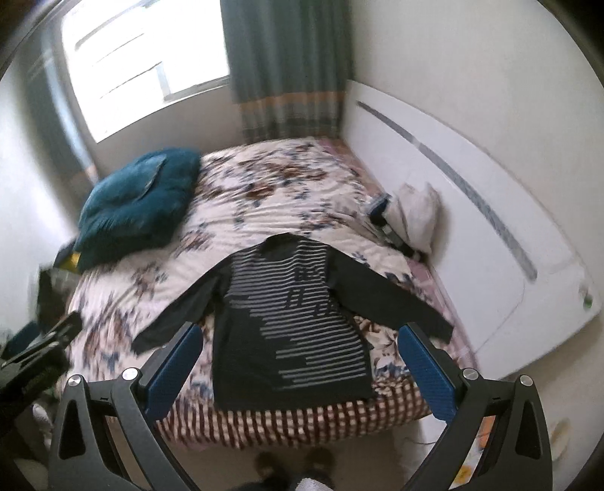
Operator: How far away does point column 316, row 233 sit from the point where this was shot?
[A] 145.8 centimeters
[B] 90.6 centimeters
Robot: B
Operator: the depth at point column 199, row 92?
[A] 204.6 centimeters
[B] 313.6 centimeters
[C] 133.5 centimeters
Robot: C
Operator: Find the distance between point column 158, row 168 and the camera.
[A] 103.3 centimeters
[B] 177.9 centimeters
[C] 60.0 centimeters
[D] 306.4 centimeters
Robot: A
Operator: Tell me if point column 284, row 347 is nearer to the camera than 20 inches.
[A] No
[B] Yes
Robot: A
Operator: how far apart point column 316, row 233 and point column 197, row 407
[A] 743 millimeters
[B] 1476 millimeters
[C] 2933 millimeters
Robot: A
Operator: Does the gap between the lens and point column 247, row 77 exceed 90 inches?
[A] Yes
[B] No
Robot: B
